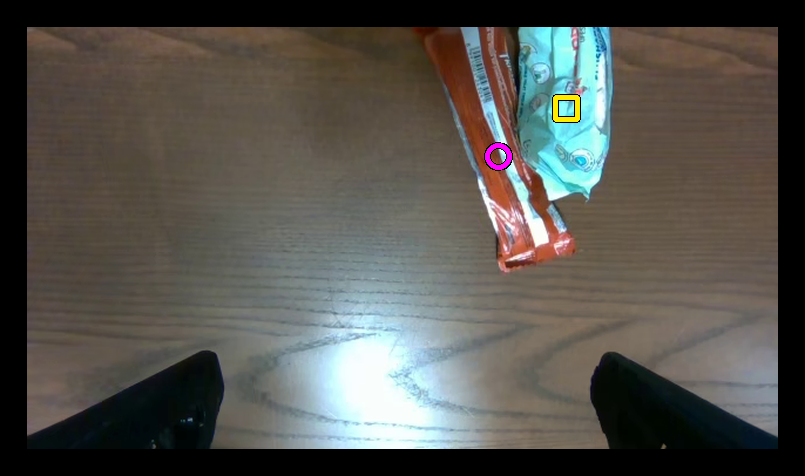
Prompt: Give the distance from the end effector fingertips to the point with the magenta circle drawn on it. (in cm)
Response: 16.7

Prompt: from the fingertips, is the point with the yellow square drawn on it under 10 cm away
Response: no

